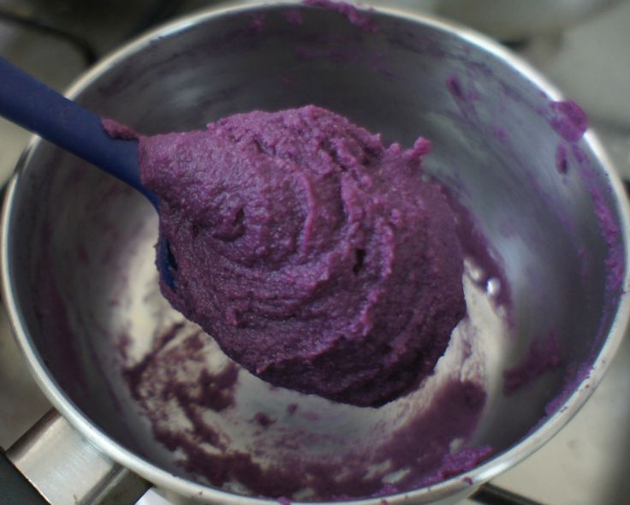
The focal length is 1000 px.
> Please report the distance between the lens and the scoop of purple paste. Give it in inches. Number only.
9.3
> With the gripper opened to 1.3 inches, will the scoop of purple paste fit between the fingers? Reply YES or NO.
NO
